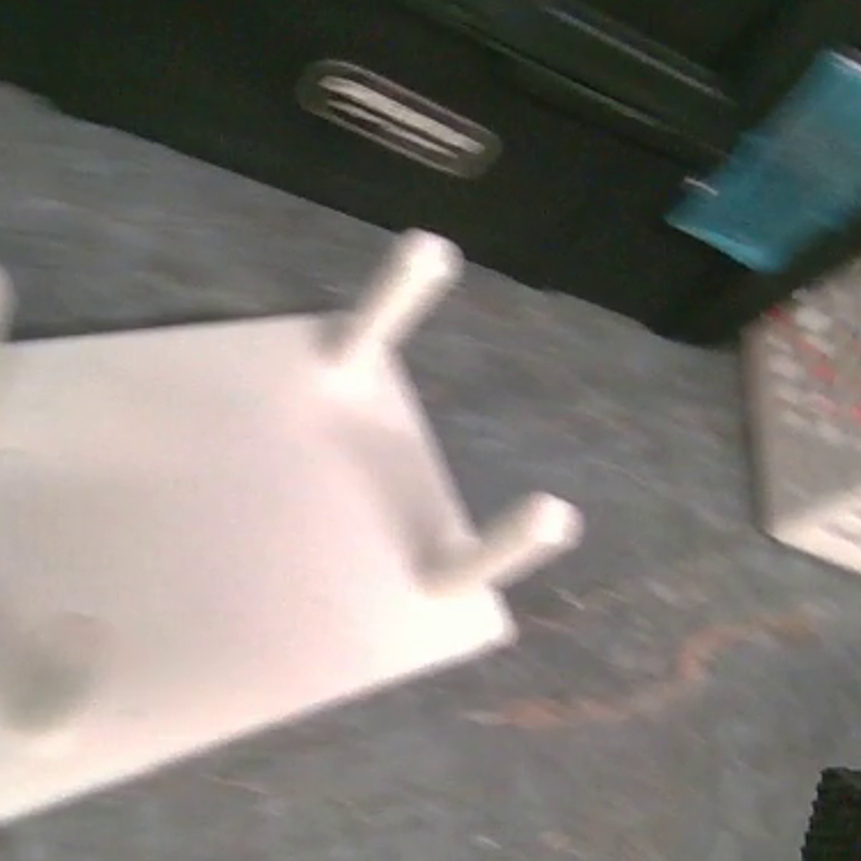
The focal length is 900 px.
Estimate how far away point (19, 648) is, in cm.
21.6
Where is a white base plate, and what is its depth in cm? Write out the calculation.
Location: (177, 549)
Edges: (128, 333), (240, 735)
Span in pixels = √((240 − 128)² + (735 − 333)²) = 417 px
Actual span ≈ 12.1 cm
Distance = focal length × actual span ÷ span in pixels = 900 × 12.1 ÷ 417 = 26.1 cm
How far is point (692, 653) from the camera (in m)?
0.330
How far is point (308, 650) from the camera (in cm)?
24.9
